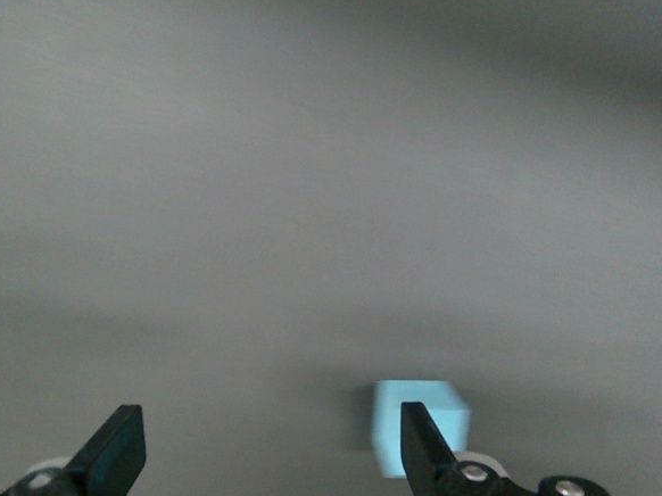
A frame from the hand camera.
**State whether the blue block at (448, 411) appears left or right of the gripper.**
Pretty sure it's right.

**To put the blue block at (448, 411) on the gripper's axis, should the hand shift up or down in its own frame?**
The gripper should go down.

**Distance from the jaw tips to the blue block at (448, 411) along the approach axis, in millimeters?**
Roughly 168 mm ahead of the tips.

